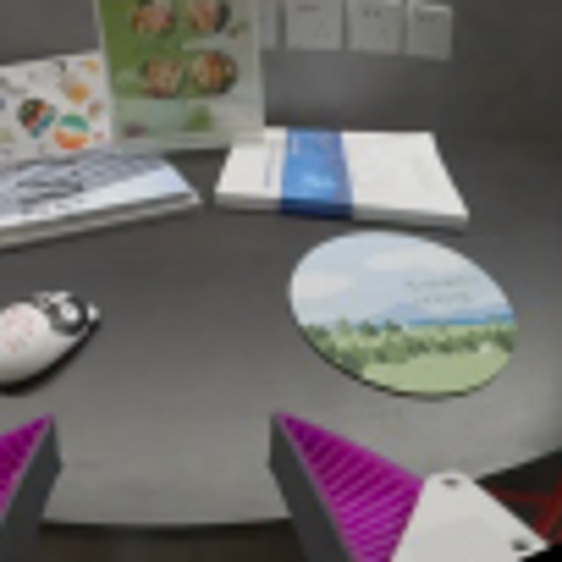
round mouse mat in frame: yes
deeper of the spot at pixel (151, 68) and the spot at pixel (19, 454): the spot at pixel (151, 68)
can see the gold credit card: no
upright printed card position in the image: (168, 19)
